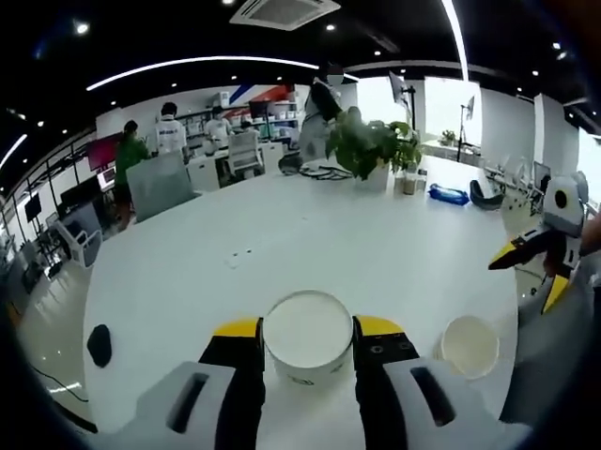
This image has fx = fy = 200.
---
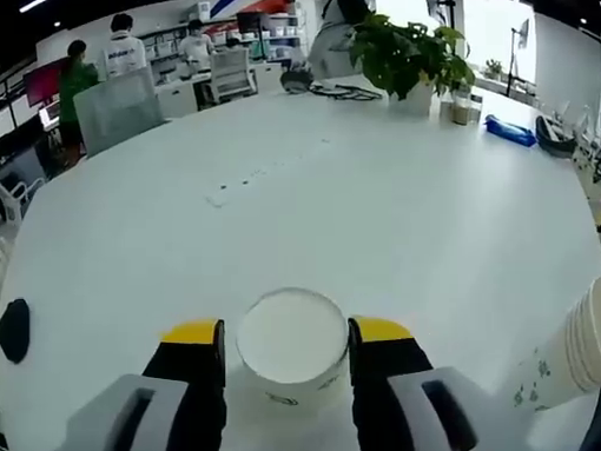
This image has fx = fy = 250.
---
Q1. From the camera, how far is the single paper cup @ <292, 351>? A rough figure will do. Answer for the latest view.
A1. 102 millimeters

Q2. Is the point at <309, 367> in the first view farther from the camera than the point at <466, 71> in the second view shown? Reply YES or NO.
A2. NO

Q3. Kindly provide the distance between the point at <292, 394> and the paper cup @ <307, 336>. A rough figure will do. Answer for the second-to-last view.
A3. 170 millimeters

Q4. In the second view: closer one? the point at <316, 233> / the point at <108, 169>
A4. the point at <316, 233>

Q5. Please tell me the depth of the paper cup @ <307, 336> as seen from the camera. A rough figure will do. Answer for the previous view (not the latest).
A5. 97 millimeters

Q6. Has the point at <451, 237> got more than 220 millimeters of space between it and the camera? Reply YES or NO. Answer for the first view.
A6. YES

